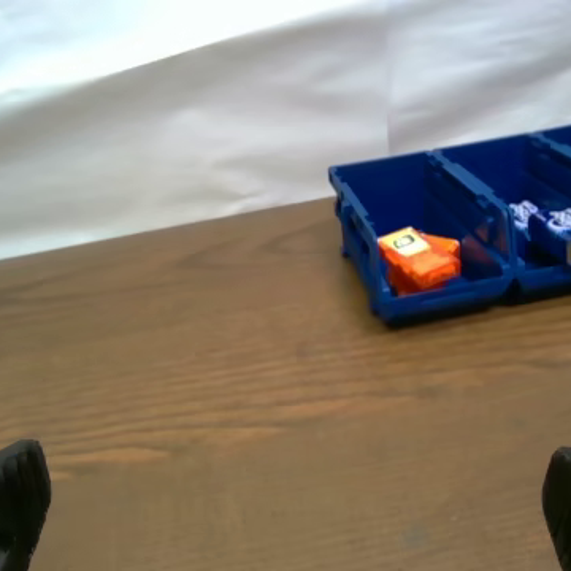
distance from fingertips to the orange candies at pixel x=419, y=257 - 32.2 centimeters
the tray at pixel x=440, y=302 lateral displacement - 9.6 centimeters right
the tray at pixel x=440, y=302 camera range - 37.8 centimeters
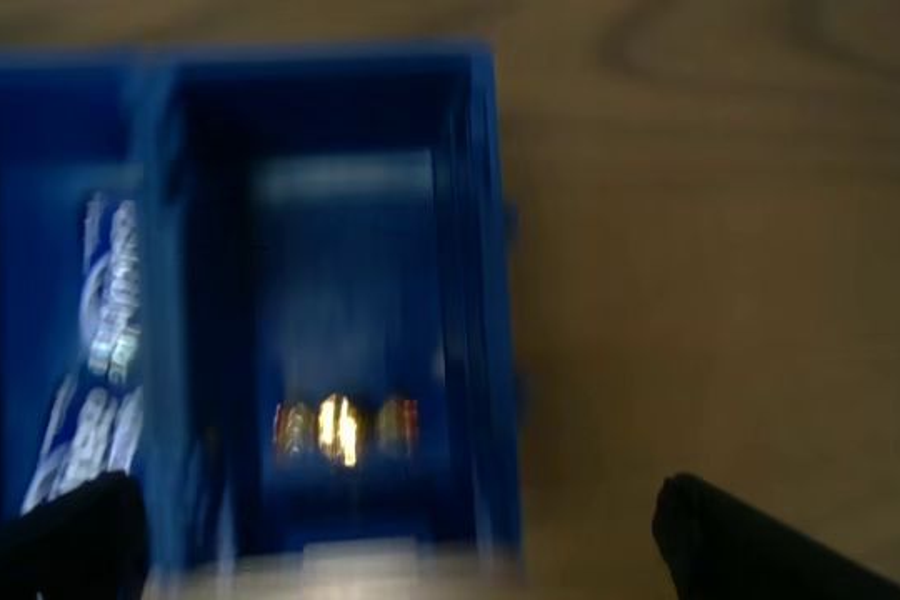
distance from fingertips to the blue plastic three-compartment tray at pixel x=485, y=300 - 7.0 centimeters
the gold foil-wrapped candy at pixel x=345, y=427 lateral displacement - 2.7 centimeters left
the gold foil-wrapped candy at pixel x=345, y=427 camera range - 22.7 centimeters
